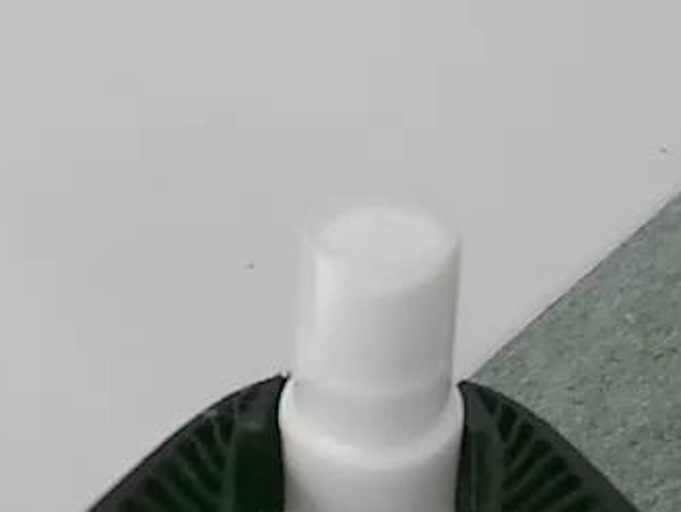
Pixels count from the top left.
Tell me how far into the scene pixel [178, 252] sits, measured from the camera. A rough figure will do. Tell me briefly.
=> The distance from the camera to pixel [178, 252] is 44 cm.
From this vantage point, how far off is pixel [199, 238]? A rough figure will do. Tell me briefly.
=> From the lens, pixel [199, 238] is about 43 cm away.
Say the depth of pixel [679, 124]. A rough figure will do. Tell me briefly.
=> Looking through the camera, pixel [679, 124] is about 46 cm away.
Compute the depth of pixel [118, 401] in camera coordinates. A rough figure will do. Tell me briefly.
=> From the lens, pixel [118, 401] is about 45 cm away.
